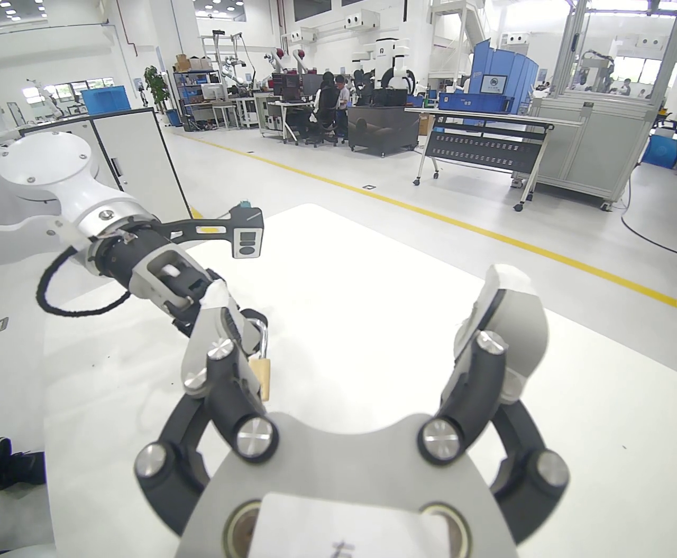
depth to the spot at pixel (375, 212): 2.29 m
sensor-to-spot at pixel (300, 232) distance: 0.60 m
range to the spot at pixel (237, 214): 0.29 m
